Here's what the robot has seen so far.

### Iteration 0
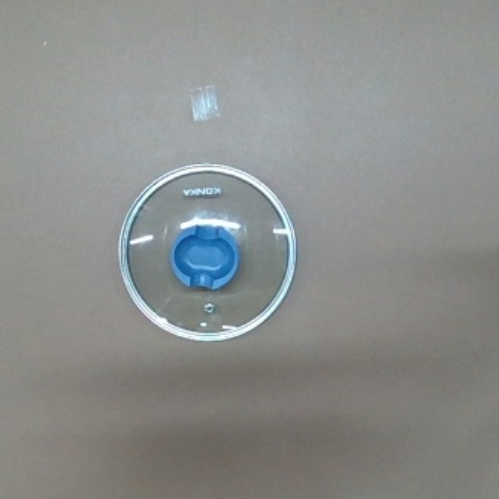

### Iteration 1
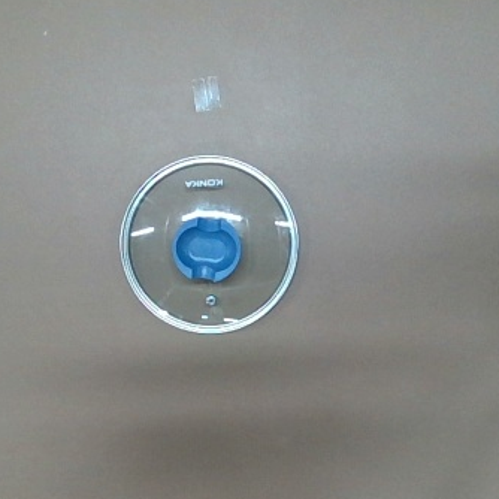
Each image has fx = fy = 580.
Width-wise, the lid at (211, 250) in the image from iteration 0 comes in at seventeen centimetres.
